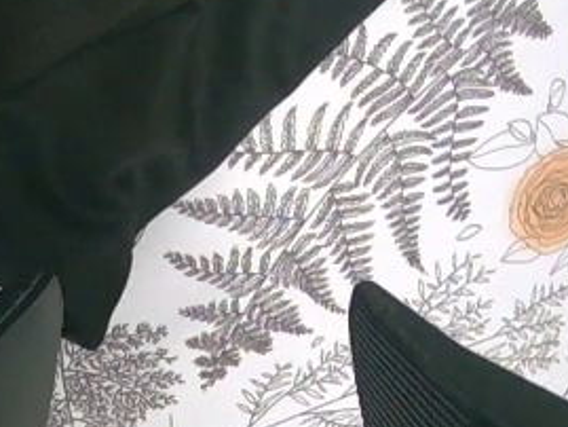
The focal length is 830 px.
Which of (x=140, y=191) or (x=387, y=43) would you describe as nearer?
(x=140, y=191)

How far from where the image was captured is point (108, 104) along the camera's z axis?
0.642ft

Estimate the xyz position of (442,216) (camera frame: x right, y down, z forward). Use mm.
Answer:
(51, 1, 277)

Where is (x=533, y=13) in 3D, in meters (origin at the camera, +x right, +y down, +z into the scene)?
(0.075, -0.060, 0.256)

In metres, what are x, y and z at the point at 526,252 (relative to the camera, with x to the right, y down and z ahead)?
(0.085, 0.014, 0.300)

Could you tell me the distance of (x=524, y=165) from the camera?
0.926 feet

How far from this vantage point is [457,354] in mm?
107

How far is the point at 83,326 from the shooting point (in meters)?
0.208

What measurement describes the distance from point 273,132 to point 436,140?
56 millimetres

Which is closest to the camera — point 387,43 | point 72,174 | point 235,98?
point 72,174

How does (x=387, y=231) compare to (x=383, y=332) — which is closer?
(x=383, y=332)

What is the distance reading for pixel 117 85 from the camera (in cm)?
19.6

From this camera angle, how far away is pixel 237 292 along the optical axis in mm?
258

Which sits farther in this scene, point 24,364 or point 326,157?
point 326,157

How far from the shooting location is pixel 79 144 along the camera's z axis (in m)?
0.192

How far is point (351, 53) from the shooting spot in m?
0.237

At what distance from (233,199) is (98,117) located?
6.0 cm

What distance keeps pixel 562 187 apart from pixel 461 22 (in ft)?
0.258

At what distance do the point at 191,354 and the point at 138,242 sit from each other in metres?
0.046

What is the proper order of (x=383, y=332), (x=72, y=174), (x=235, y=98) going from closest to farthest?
(x=383, y=332) → (x=72, y=174) → (x=235, y=98)

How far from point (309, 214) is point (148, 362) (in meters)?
0.068

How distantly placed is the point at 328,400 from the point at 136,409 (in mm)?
70

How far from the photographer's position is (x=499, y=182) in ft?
0.920
